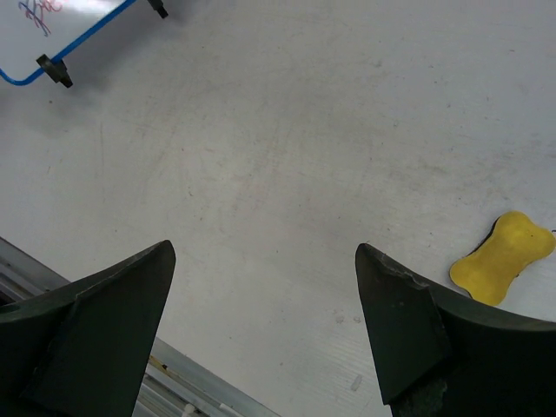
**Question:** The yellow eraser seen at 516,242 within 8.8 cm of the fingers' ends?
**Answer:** No.

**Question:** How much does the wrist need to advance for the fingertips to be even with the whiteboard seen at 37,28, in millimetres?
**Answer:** That'd be 328 mm.

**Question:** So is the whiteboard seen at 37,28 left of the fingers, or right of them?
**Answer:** That's left.

